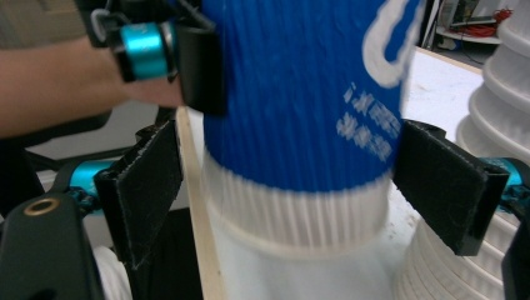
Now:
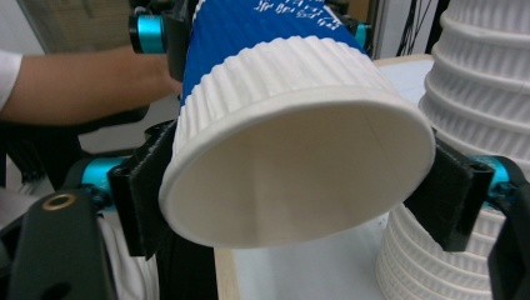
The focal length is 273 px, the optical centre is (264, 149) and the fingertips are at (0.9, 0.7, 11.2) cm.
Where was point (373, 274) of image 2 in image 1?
[393, 287]
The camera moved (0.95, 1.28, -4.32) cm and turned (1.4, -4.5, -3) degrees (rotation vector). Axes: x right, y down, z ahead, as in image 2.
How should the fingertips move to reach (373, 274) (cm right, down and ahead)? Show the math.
Match in image 1: (393, 287)
Lens distortion: small
Without the rotation = (393, 287) rotated by (-1.4, 4.5, 3) degrees = (414, 309)
Shift in x = 414 - 373 = 41 px
Pixels from centre = 414 - 264 = 150 px
Depth = (focal length * move right - pixels from centre * move ahead) / shift = (273 * 0.95 - 150 * (-4.32)) / 41 = (259.35 - (-648)) / 41 = 907.35 / 41 = 22.1 cm
Right of the camera = (x - centre x) * depth / focal length = (373 - 264) * 22.1 / 273 = 8.8 cm
Down from the camera = (y - centre y) * depth / focal length = (274 - 149) * 22.1 / 273 = 10.1 cm
From the fingertips = (right, down, depth) - fingertips = (8.8, 10.1, 22.1) - (0.9, 0.7, 11.2) = (7.9, 9.4, 10.9) cm
If I closed now, would that point be between the fingertips? no
